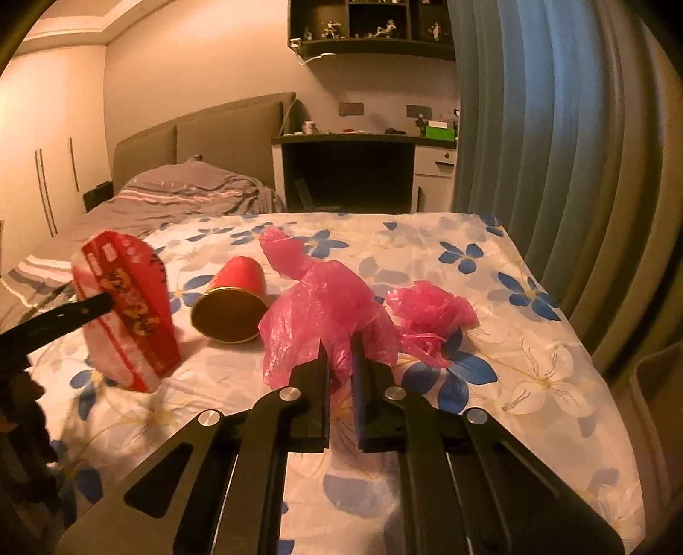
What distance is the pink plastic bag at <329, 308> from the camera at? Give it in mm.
Around 117 mm.
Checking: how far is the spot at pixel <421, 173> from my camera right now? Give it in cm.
About 119.9 cm from the camera.
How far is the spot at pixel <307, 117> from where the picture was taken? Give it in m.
The camera is 1.600 m from the spot at pixel <307, 117>.
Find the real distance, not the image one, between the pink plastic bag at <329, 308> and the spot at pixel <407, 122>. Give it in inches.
Just about 73.2 in.
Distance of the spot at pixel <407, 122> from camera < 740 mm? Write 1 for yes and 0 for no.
0
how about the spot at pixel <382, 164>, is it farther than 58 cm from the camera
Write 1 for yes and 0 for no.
1
